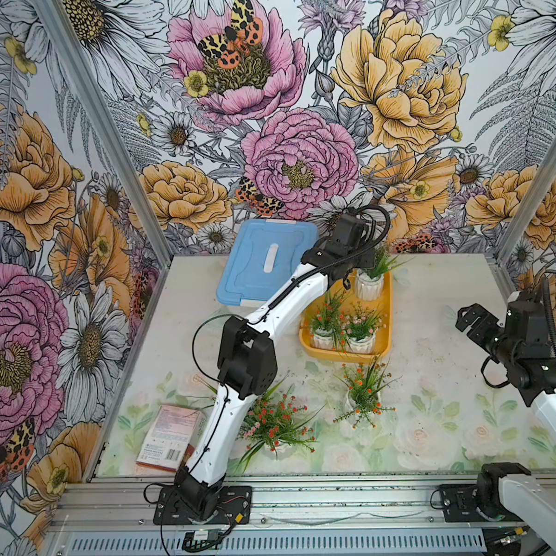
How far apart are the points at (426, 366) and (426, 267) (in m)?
0.388
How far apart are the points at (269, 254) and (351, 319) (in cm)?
29.9
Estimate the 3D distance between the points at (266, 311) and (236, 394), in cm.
15.6
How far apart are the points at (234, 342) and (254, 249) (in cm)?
47.0
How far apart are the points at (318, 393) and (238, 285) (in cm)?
35.2
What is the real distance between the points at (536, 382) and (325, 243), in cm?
45.5
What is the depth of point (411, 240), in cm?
124.5
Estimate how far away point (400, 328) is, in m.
1.051
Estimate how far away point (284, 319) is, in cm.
61.2
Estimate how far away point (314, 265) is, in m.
0.693
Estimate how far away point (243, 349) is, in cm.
63.4
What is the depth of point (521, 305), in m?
0.615
